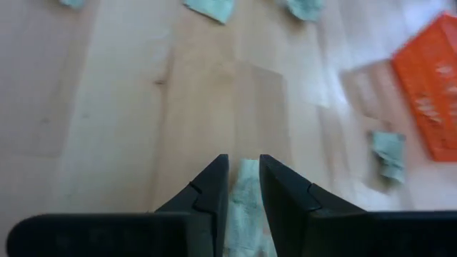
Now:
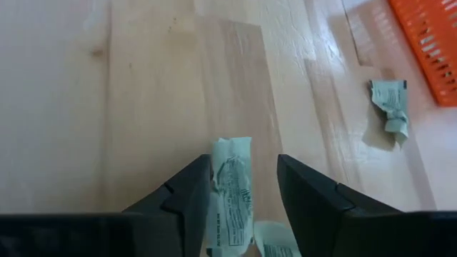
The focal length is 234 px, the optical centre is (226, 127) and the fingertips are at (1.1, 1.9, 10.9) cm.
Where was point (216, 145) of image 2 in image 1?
[242, 162]
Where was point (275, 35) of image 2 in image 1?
[295, 82]
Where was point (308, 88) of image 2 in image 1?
[318, 130]
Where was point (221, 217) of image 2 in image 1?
[237, 224]
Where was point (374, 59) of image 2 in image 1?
[378, 113]
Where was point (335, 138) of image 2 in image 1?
[338, 176]
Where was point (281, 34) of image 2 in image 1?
[300, 82]
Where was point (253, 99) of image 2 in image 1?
[273, 133]
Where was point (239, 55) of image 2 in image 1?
[265, 96]
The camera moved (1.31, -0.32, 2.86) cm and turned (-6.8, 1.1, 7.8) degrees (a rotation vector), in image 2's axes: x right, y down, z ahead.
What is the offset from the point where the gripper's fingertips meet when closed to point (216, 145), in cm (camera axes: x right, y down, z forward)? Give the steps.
Same point in image 1: (242, 162)
Lens distortion: small
Corrected for the turn = (242, 162) rotated by (6.8, -1.1, -7.8) degrees = (240, 132)
Shift in x = 240 − 216 = 24 px
Pixels from centre = 240 − 226 = 14 px
Depth = (focal length × move right − pixels from centre × move ahead) / shift = (234 × 1.31 − 14 × 2.86) / 24 = (306.54 − 40.04) / 24 = 266.5 / 24 = 11.1 cm
Right of the camera = (x − centre x) × depth / focal length = (216 − 226) × 11.1 / 234 = -0.5 cm
Down from the camera = (y − centre y) × depth / focal length = (145 − 127) × 11.1 / 234 = 0.9 cm
Offset = (right, down, depth) − fingertips = (-0.5, 0.9, 11.1) − (1.1, 1.9, 10.9) = (-1.6, -1.0, 0.2) cm
Would closing now pinch that exact spot? maybe
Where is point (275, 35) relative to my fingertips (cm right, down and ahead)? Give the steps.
Same point in image 1: (295, 82)
Lens distortion: small
Corrected for the turn = (295, 82) rotated by (6.8, -1.1, -7.8) degrees = (284, 44)
Shift in x = 284 − 275 = 9 px, too small to triangulate
Estimated depth ≈ 15.4 cm
Right of the camera = (x − centre x) × depth / focal length = (275 − 226) × 15.4 / 234 = 3.2 cm
Down from the camera = (y − centre y) × depth / focal length = (35 − 127) × 15.4 / 234 = -6.1 cm
Offset = (right, down, depth) − fingertips = (3.2, -6.1, 15.4) − (1.1, 1.9, 10.9) = (2.1, -8.0, 4.5) cm
Would closing now pinch that exact spot? no
